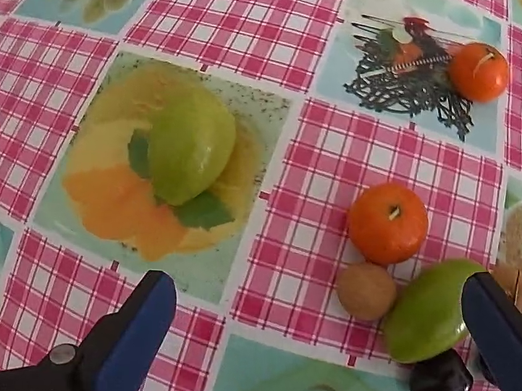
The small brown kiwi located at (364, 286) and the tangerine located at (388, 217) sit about 3.1 centimetres from each other.
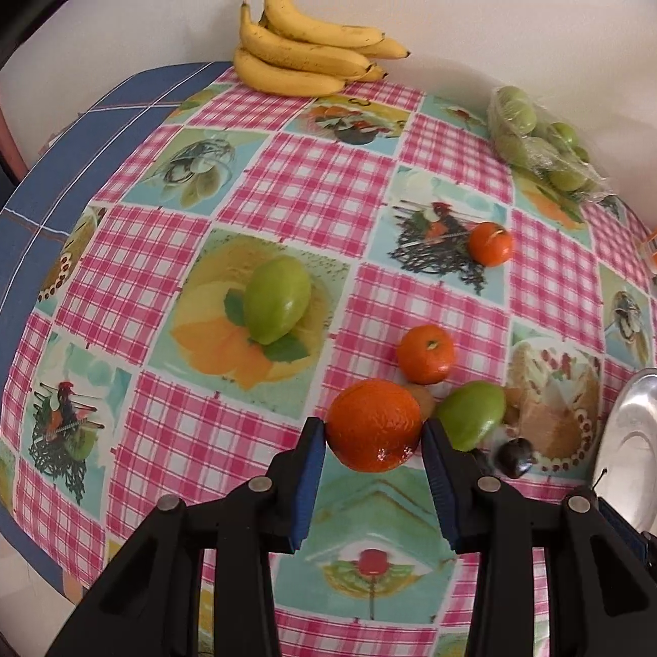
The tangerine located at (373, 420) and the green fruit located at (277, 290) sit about 9.8 centimetres from each other.
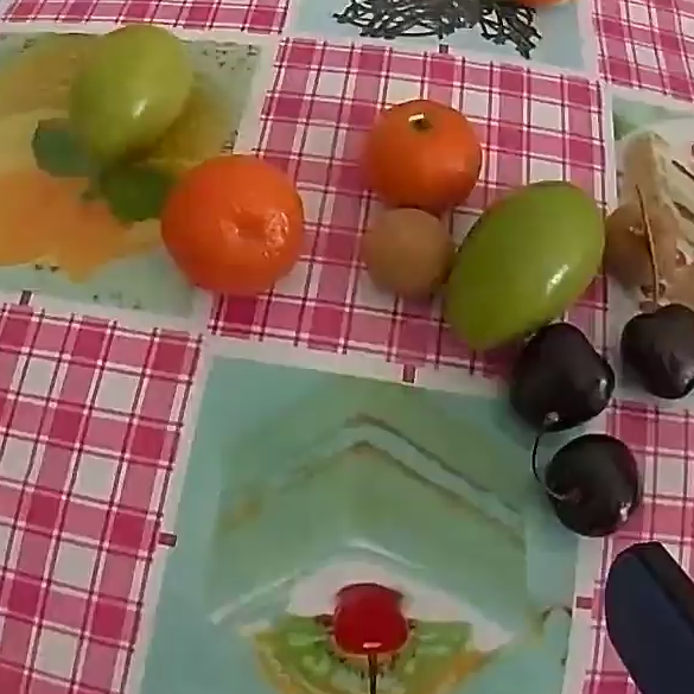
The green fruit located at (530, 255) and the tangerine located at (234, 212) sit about 8.0 centimetres from each other.
